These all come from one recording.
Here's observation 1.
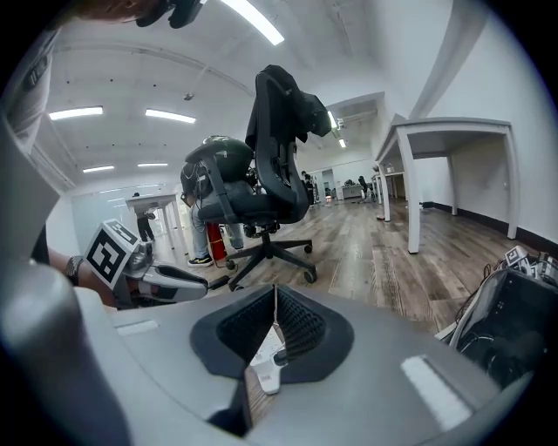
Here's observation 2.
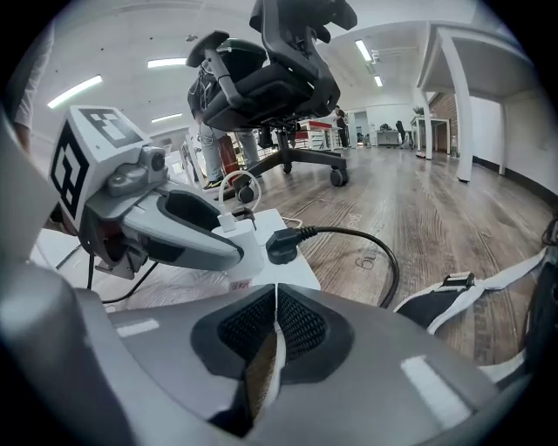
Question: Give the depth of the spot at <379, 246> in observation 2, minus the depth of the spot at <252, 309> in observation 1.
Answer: 0.077 m

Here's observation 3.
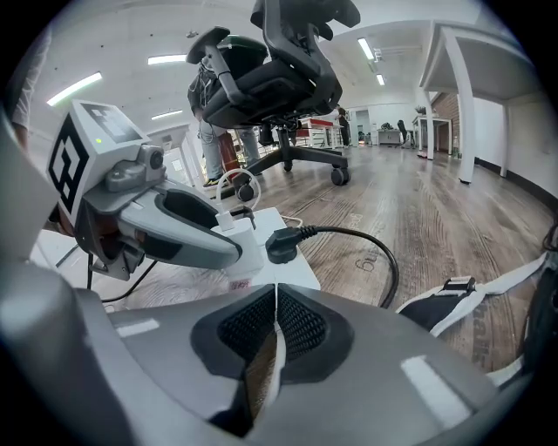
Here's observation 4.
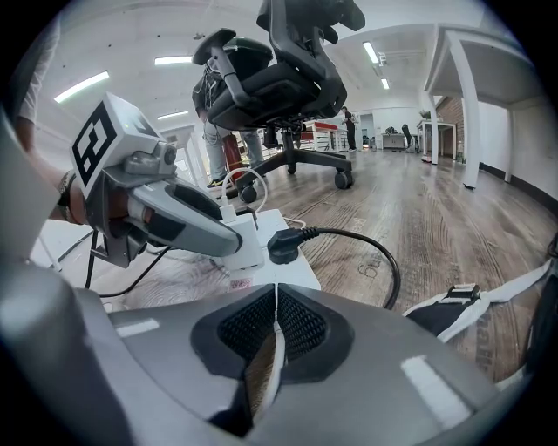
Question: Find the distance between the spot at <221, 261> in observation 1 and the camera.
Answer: 1.069 m

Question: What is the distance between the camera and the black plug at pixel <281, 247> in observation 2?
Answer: 0.140 m

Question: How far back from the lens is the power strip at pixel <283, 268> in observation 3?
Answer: 0.138 m

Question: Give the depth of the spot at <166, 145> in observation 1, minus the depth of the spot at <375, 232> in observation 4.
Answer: 3.518 m

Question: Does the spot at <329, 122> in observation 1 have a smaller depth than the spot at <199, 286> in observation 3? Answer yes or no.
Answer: no

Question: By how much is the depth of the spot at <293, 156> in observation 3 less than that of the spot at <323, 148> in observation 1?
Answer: 4.339 m

